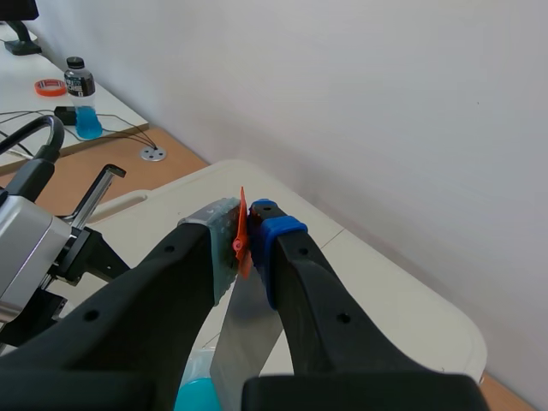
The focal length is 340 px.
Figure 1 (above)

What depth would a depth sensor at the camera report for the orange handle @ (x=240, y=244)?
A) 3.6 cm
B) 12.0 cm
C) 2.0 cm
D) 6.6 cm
B)
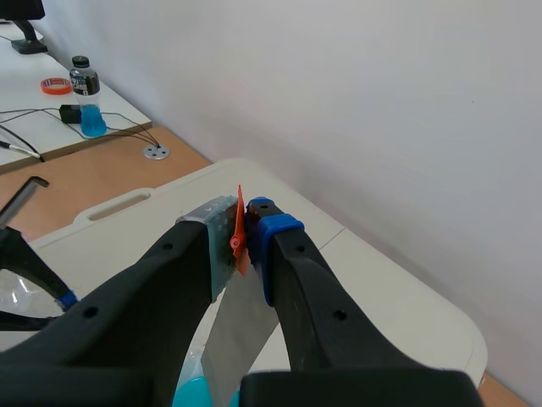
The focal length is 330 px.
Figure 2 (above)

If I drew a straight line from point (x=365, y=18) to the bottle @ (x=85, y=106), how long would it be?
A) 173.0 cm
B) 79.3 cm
B)
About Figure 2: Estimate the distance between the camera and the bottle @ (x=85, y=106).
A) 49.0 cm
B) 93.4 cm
B)
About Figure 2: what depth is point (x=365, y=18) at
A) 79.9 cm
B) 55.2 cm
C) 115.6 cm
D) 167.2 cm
B)
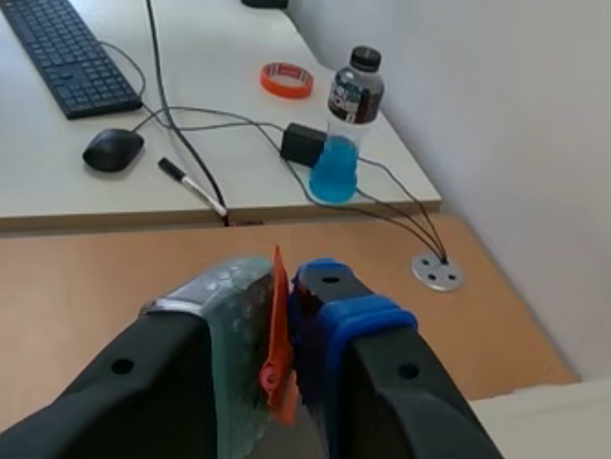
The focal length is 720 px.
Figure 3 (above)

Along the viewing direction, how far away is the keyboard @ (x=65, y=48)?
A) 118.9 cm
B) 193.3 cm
A)
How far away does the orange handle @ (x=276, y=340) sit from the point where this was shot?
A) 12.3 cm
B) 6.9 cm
A)
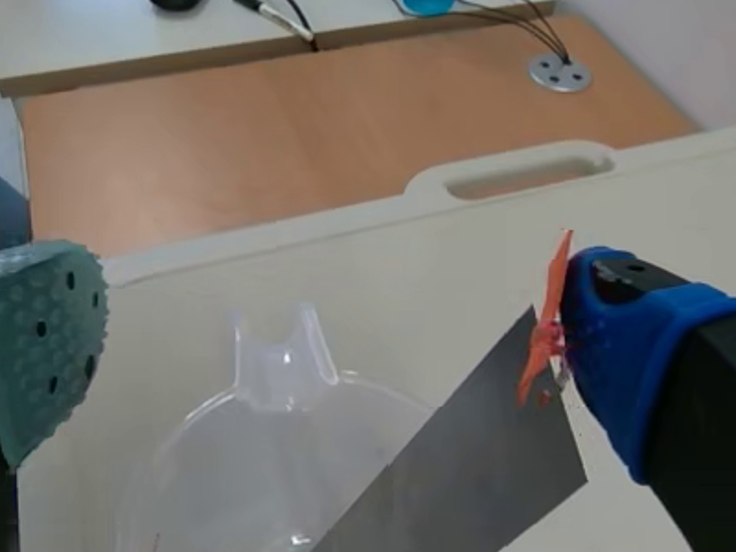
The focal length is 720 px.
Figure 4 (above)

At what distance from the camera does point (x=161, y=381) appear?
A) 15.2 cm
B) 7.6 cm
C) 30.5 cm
C)
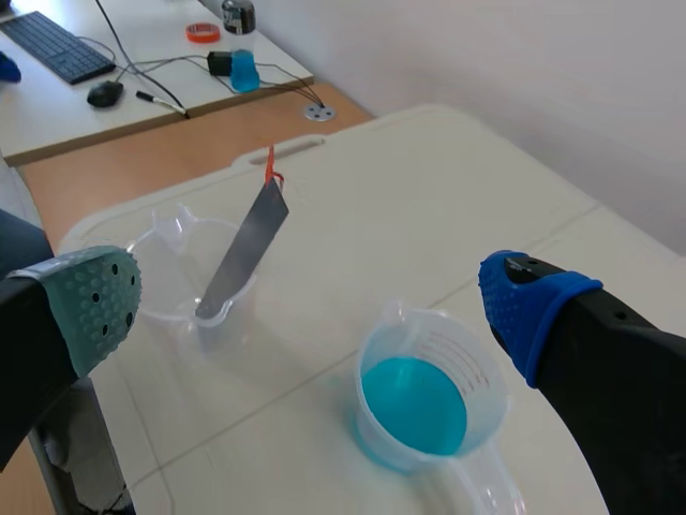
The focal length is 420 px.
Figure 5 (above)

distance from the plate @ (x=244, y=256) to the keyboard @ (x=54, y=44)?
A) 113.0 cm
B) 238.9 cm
A)
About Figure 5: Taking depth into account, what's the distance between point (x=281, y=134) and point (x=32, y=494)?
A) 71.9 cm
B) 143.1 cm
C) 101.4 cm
A)
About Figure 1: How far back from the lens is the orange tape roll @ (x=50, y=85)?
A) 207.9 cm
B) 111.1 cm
B)
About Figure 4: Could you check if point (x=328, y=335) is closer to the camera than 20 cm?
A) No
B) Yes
A)
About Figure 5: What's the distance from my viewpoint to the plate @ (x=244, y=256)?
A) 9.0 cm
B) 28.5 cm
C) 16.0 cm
B)
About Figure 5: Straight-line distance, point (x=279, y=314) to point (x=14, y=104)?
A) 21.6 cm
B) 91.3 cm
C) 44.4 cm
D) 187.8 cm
B)
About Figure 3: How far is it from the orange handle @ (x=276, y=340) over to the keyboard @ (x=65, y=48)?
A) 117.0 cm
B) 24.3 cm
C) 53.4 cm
A)
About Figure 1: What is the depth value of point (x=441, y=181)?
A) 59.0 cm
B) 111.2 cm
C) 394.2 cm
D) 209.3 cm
A)
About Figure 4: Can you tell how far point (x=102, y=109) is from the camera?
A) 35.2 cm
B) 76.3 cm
B)
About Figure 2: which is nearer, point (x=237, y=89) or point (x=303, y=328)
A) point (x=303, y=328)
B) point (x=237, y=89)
A)
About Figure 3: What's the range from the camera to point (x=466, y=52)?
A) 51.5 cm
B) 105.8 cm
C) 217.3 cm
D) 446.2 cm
B)
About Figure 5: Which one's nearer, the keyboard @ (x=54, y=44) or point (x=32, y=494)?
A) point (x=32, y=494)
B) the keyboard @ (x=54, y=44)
A)
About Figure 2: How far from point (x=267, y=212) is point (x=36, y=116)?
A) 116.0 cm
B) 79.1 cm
A)
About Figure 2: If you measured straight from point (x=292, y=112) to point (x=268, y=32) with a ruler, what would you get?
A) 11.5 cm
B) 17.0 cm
B)
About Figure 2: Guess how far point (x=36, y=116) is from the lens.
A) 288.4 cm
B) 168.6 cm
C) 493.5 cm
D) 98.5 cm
D)
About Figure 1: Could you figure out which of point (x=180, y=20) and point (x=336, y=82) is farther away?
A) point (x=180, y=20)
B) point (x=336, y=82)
A)
